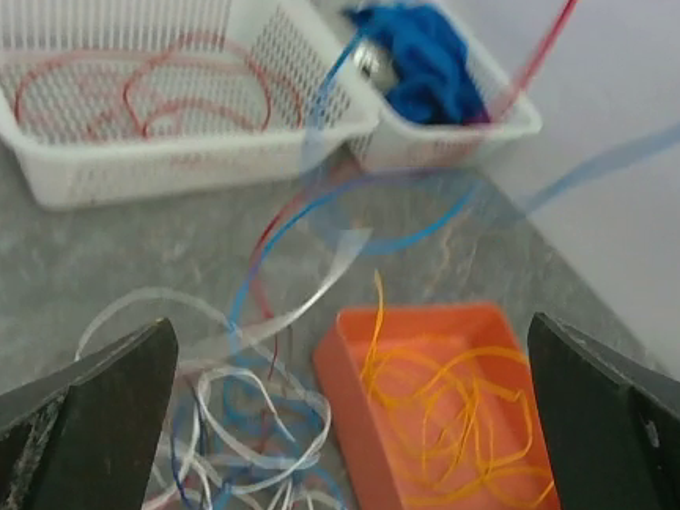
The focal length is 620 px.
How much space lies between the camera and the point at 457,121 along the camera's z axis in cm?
75.0

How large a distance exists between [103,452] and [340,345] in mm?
379

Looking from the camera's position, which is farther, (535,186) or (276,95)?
(535,186)

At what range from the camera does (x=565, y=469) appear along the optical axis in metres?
0.122

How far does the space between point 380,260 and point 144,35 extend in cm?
35.0

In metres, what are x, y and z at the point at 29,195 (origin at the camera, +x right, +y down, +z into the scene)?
(-0.257, -0.049, 0.516)

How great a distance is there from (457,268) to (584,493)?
1.927ft

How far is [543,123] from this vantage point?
81.1 centimetres

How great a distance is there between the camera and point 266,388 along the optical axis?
0.496 meters

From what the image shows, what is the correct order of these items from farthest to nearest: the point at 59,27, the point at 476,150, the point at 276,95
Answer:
the point at 476,150 → the point at 276,95 → the point at 59,27

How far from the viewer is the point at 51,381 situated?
10.5cm

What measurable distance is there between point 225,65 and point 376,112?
21.7 centimetres

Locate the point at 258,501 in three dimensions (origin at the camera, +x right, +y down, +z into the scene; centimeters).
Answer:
(-5.7, 17.4, 43.4)

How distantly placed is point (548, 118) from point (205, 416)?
59.1 centimetres

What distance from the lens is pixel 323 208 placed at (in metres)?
0.659

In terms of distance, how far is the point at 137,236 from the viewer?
53.6cm

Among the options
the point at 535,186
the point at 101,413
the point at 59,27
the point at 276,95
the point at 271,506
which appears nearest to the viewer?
the point at 101,413

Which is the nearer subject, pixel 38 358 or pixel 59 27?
pixel 38 358

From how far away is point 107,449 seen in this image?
0.110m

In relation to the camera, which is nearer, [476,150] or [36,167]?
[36,167]

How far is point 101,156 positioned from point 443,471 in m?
0.364

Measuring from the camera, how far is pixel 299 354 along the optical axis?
529mm

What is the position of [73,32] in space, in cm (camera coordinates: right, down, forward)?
(-26.6, -22.2, 62.0)
